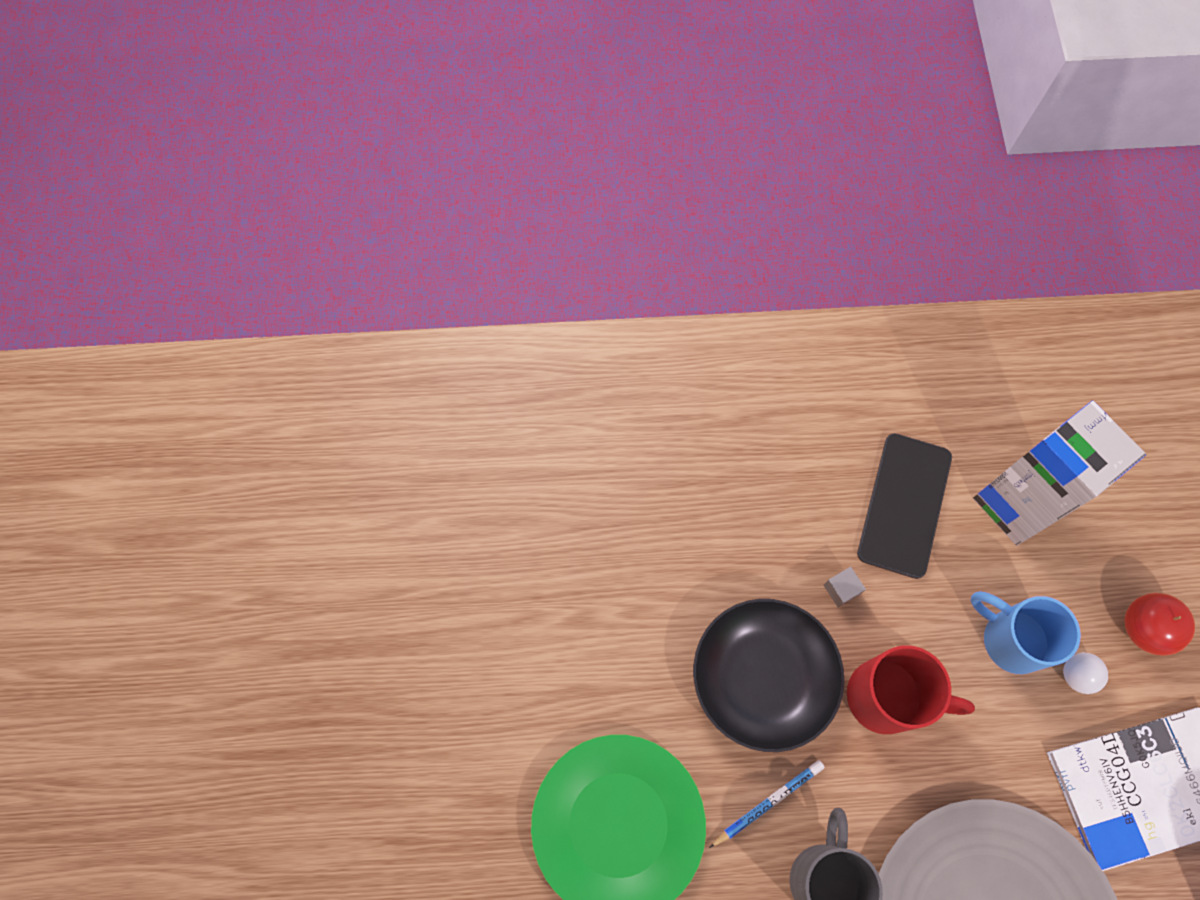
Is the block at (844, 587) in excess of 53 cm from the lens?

yes

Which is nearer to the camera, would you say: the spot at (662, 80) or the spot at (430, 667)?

the spot at (430, 667)

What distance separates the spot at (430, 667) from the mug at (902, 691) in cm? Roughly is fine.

51 cm

